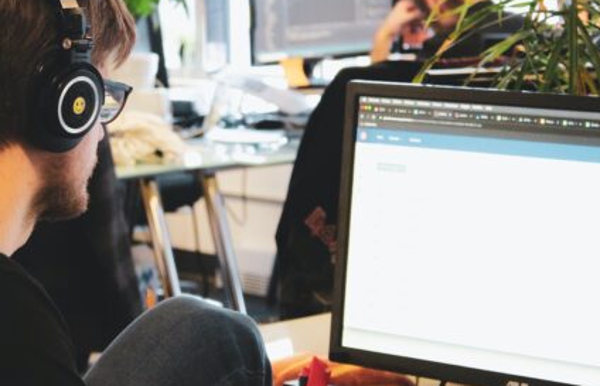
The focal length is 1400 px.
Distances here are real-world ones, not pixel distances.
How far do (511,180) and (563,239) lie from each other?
0.09m

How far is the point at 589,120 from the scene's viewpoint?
151 centimetres

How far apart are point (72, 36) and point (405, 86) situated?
0.53 m

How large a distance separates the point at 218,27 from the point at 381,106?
3235 mm

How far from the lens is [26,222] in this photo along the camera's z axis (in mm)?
1209

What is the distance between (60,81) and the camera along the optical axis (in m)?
1.16

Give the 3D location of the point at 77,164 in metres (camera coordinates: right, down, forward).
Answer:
(-0.20, -0.03, 1.25)

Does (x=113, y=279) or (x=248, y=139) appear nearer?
(x=113, y=279)

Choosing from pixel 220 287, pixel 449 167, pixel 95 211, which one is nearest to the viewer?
pixel 449 167

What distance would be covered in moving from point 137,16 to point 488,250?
123 inches

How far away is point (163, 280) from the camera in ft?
12.7

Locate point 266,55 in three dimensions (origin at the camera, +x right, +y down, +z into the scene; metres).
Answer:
(-0.11, -0.44, 4.54)

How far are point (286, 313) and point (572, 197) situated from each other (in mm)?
1705

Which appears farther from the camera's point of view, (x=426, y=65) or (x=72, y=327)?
(x=72, y=327)

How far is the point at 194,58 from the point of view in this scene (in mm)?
5987

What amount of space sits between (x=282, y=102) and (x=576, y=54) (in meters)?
2.67

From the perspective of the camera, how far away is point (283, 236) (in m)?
3.04

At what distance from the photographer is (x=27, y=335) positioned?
1003mm

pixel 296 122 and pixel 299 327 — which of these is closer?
pixel 299 327

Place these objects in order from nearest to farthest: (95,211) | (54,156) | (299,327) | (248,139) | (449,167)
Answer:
(54,156) → (449,167) → (299,327) → (95,211) → (248,139)

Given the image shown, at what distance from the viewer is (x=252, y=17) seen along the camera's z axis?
4.47 m

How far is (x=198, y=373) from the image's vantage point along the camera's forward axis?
4.65 ft

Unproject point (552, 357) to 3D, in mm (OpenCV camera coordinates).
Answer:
(275, 179, 1533)
